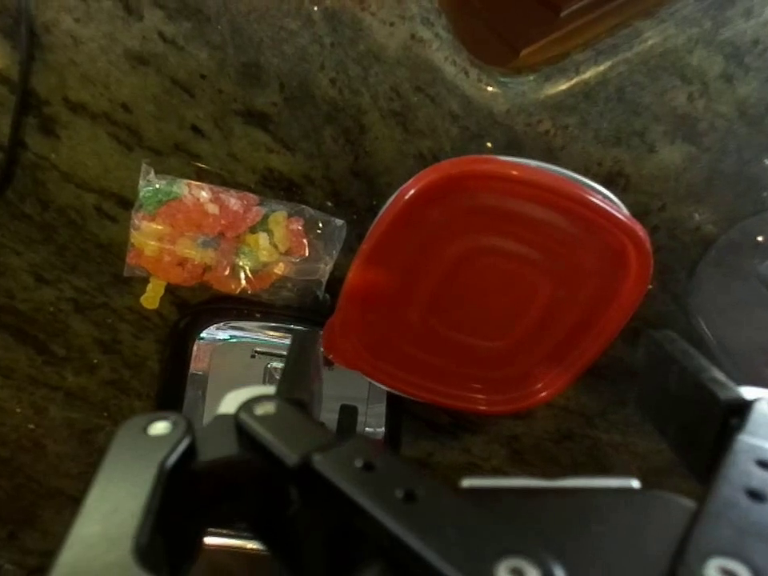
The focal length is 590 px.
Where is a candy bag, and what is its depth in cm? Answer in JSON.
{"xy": [214, 238], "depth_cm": 38.3}
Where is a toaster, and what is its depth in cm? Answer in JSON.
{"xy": [242, 351], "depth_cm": 38.3}
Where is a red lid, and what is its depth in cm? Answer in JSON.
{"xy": [497, 283], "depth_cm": 32.3}
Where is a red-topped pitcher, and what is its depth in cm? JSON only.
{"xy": [754, 297], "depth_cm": 42.7}
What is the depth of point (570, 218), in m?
0.295
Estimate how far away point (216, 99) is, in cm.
35.0
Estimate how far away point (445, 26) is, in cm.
33.2
